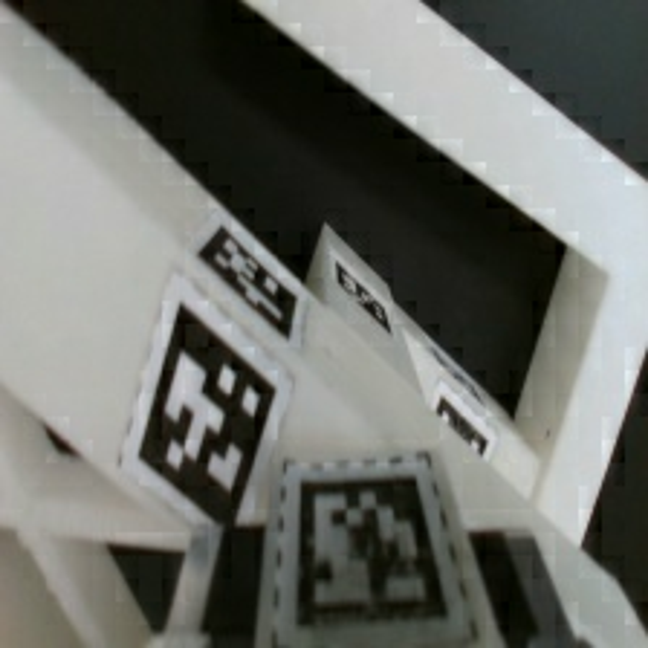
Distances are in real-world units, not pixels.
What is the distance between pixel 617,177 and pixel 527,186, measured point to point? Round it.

About 3 cm

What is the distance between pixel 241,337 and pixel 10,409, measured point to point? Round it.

About 6 cm

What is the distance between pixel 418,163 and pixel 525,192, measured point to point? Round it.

About 4 cm

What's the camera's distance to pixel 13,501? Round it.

About 10 cm

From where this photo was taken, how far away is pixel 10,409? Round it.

About 10 cm

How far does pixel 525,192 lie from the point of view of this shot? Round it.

About 15 cm

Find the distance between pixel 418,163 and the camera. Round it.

About 18 cm

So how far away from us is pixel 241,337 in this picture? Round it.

About 9 cm

